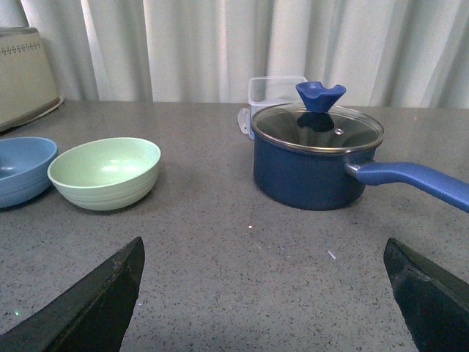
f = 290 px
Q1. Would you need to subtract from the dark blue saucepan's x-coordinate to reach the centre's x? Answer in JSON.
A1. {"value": "yes"}

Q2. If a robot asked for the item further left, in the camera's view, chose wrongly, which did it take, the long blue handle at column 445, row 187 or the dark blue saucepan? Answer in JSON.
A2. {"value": "the long blue handle"}

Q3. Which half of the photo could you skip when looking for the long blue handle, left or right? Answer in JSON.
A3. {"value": "left"}

